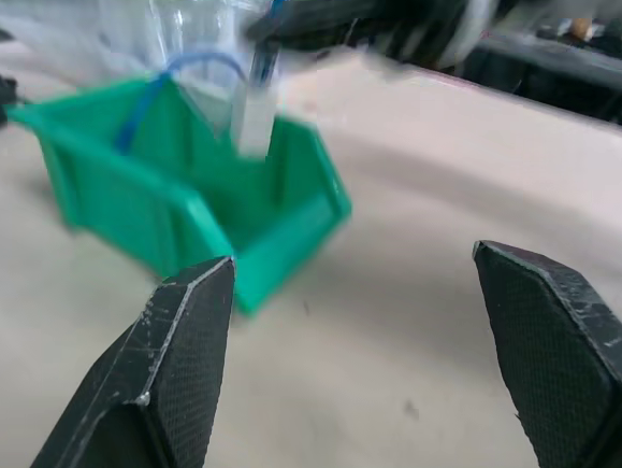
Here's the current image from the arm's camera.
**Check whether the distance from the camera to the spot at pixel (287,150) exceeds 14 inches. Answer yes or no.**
No

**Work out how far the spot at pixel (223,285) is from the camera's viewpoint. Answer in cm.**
9.1 centimeters

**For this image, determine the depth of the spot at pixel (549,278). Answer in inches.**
2.8 inches

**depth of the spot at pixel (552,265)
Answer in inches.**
3.0 inches

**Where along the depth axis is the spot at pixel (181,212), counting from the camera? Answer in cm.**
20.6 centimeters

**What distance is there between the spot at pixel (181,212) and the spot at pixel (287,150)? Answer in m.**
0.095 meters

